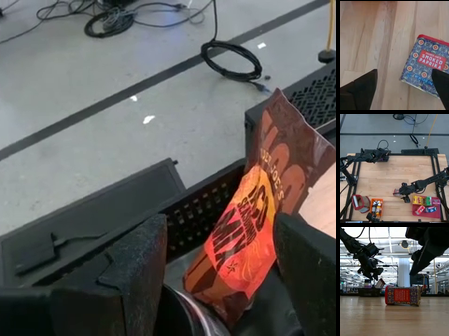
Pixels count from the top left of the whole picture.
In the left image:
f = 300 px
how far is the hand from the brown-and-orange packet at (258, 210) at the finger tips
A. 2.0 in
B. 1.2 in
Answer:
A
